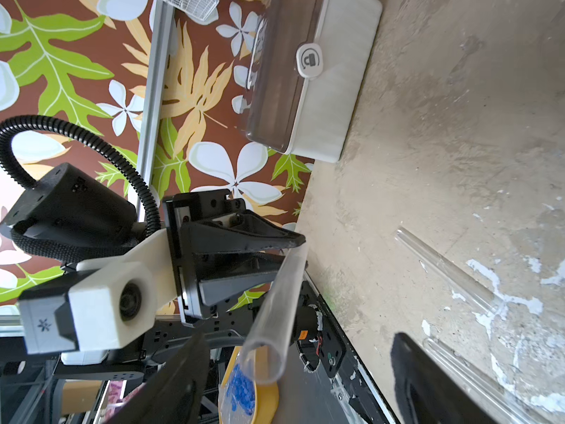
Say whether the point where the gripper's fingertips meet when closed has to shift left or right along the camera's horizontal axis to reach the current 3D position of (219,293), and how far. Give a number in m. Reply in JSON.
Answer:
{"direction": "left", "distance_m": 0.053}

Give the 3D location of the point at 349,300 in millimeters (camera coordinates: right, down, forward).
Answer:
(127, 154, 436)

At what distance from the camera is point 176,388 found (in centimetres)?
7.4

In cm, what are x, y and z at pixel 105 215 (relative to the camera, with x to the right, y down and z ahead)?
(-14.3, 0.2, 20.4)

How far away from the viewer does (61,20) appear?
467mm

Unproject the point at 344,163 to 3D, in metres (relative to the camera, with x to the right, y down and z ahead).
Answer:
(0.138, -0.100, 0.515)

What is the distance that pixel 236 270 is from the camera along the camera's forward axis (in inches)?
7.41

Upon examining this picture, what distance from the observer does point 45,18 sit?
18.15 inches

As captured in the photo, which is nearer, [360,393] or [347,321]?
[360,393]

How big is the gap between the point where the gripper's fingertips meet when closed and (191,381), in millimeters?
40

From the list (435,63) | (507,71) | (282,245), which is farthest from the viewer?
(435,63)

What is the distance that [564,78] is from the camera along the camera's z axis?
0.664ft

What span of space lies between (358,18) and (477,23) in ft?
0.743

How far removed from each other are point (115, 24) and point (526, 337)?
2.513ft

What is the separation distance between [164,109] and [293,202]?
406mm

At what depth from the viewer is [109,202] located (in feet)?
0.680

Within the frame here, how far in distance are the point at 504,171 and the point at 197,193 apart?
309mm

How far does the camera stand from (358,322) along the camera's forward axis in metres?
0.407

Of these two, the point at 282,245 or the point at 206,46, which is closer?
the point at 282,245

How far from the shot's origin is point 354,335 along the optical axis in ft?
1.358

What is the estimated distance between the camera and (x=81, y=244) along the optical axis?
199 mm

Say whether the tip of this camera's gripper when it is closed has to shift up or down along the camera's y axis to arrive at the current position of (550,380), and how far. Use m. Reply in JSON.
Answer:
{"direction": "down", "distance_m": 0.082}

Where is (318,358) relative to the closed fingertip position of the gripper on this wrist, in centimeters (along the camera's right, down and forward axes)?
(6.9, 23.3, 39.7)

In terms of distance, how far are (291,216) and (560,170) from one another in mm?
613

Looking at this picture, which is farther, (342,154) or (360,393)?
(342,154)

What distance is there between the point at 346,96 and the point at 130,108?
0.468 metres

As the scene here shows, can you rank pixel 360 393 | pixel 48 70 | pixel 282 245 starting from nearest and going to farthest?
pixel 282 245 < pixel 360 393 < pixel 48 70
